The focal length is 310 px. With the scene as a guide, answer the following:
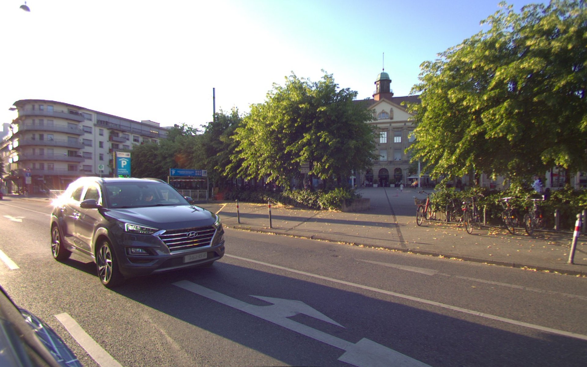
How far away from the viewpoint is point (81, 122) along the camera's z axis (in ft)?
213

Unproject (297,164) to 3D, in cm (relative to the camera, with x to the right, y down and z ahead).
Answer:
(52, -104, 1883)

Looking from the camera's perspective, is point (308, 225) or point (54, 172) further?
point (54, 172)

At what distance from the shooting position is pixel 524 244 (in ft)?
24.0

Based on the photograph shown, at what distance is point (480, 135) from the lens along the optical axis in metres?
10.3

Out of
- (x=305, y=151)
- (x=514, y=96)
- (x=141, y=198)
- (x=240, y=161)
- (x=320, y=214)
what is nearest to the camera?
(x=141, y=198)

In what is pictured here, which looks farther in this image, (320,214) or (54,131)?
(54,131)

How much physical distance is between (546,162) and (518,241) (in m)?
3.43

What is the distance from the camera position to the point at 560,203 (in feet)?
30.6

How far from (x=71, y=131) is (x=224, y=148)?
5470 centimetres

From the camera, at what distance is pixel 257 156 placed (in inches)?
836

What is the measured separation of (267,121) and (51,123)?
208 feet

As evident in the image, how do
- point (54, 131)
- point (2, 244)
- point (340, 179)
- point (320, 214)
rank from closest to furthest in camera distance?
point (2, 244), point (320, 214), point (340, 179), point (54, 131)

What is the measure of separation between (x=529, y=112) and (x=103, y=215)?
11862mm

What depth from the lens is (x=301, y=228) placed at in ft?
35.8

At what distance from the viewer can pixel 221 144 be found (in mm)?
27964

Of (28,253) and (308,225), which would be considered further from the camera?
(308,225)

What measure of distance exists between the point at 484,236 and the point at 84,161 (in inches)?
3046

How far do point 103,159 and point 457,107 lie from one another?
258ft

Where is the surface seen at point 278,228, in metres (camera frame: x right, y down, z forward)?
(-0.39, 1.61, 10.86)

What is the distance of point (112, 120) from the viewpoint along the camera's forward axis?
7397 centimetres

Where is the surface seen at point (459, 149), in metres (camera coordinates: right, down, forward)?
(5.56, -1.06, 9.96)

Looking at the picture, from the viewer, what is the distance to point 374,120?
1690 centimetres
